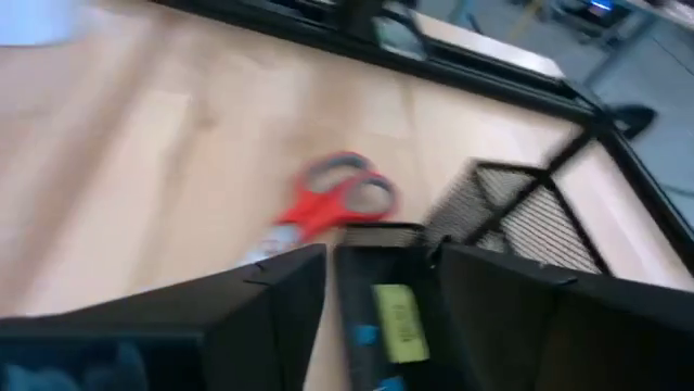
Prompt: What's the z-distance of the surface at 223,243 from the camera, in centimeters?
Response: 21.9 cm

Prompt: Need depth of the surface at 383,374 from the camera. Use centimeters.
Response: 19.5 cm

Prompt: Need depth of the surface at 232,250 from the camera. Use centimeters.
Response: 21.8 cm

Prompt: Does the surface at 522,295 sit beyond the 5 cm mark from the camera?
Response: yes

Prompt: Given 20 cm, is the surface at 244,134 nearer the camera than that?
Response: no

